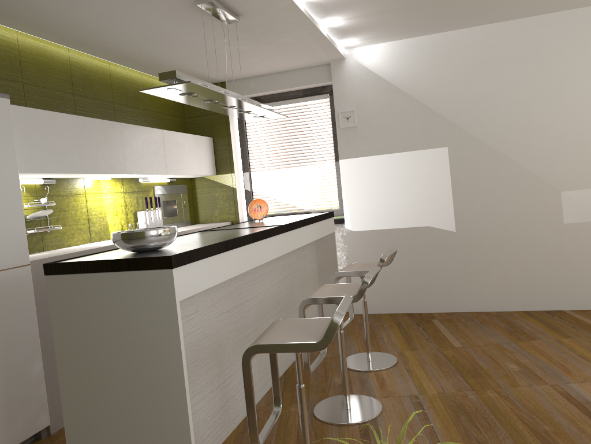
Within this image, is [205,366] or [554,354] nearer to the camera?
[205,366]

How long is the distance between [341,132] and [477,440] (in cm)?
344

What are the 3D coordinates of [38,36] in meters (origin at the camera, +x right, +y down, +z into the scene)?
(-1.90, -1.36, 3.78)

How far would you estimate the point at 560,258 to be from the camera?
15.8ft

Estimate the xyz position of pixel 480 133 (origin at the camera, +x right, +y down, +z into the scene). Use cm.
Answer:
(178, -85, 494)

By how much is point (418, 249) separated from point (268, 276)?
2086 millimetres

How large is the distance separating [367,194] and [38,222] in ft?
10.1

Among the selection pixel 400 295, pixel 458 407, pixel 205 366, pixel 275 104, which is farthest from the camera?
pixel 275 104

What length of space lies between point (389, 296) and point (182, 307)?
3.20 m

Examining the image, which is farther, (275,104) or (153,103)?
(275,104)

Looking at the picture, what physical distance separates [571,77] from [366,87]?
1882mm

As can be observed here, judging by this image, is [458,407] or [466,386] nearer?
[458,407]

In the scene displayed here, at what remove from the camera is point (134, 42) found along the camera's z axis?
13.5ft

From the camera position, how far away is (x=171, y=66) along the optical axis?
4.93m

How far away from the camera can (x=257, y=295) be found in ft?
11.4

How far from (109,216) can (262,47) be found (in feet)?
6.68

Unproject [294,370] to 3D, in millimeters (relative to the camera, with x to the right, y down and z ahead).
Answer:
(-7, 1131, 3894)

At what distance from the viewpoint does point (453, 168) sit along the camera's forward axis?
5035 mm

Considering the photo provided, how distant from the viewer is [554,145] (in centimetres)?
476

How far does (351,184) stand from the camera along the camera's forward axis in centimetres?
535

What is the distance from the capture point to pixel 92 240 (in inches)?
170

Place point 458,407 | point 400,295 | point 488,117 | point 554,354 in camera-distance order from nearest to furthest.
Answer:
point 458,407 < point 554,354 < point 488,117 < point 400,295

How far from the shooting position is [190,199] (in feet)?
19.5
